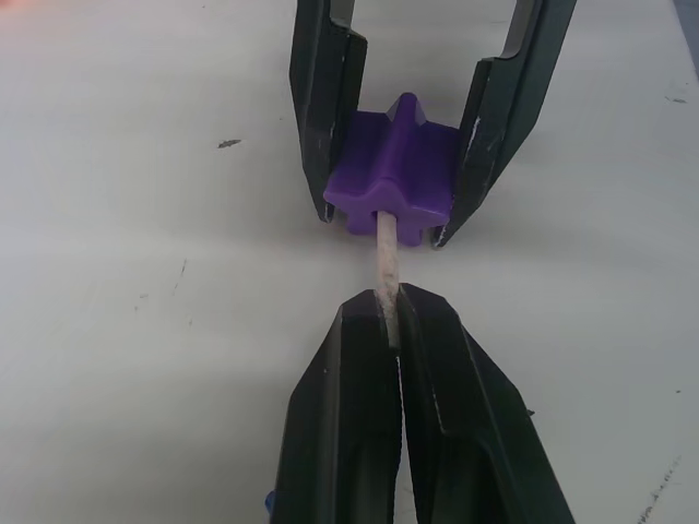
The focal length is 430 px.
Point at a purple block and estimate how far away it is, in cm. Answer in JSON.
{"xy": [399, 168], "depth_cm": 10.5}
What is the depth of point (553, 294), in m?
0.12
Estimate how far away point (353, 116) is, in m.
0.12
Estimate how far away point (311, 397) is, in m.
0.07
